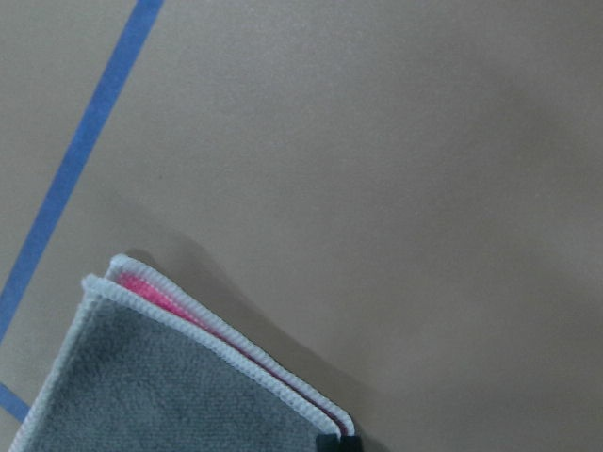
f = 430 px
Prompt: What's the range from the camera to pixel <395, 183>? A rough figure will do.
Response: Approximately 15cm.

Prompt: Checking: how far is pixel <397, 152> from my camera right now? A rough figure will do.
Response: Looks like 15cm.

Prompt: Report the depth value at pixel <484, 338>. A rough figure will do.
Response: It's 15cm away.

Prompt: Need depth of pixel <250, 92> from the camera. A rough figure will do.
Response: It's 16cm away.

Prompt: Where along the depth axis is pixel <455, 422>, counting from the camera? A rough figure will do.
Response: Looks like 15cm.

